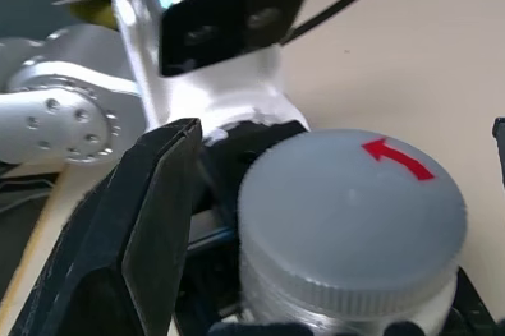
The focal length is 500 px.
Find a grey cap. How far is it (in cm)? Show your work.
Pixel: (354, 219)
Edge pixels: (239, 224), (466, 224)
Span in pixels = 466 - 239 = 227 px
True span ~ 4.8 cm
Distance from the camera = focal length * true span / span in pixels = 500 * 4.8 / 227 = 10.6 cm
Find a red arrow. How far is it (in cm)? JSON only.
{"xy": [376, 148], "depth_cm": 12.4}
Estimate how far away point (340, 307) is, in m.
0.095
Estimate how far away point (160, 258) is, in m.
0.090
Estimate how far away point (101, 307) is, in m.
0.074
